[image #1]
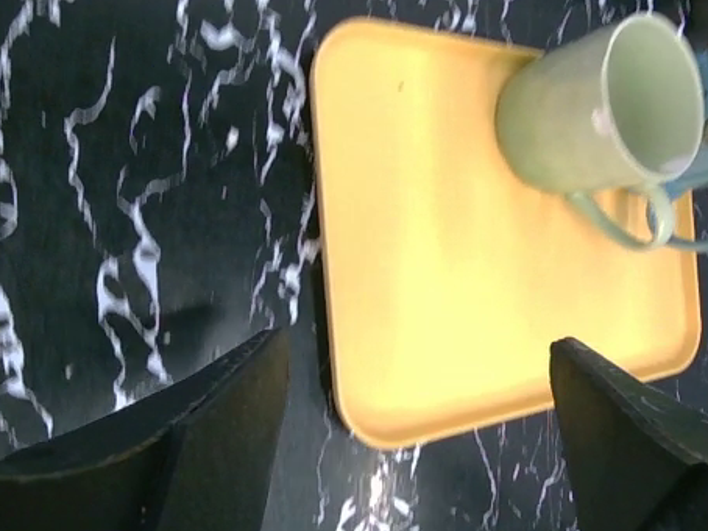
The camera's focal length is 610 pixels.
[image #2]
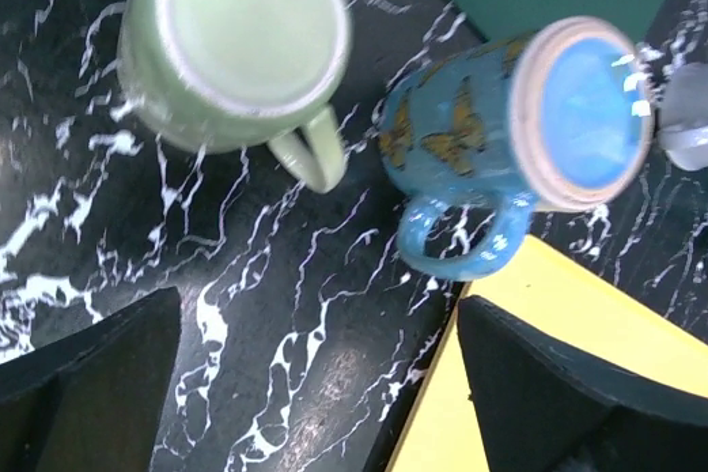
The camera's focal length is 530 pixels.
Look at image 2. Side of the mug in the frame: left.
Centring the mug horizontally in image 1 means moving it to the left.
